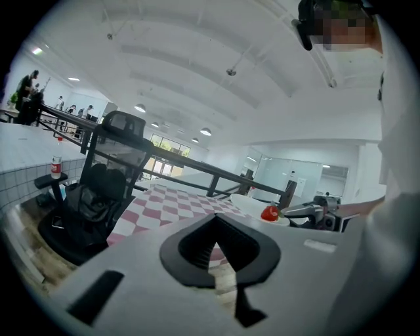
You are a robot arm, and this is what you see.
- estimated depth of the red food @ (269, 213): 0.17 m
- closest between the spot at pixel (171, 100) and the spot at pixel (259, 89): the spot at pixel (259, 89)
- which farther the spot at pixel (245, 90) or the spot at pixel (242, 114): the spot at pixel (242, 114)
- viewer distance to the spot at pixel (158, 192): 0.65 m
- spatial distance the spot at pixel (242, 114) to the spot at pixel (158, 192): 4.61 m
- the spot at pixel (154, 193) distance from lens: 0.62 m
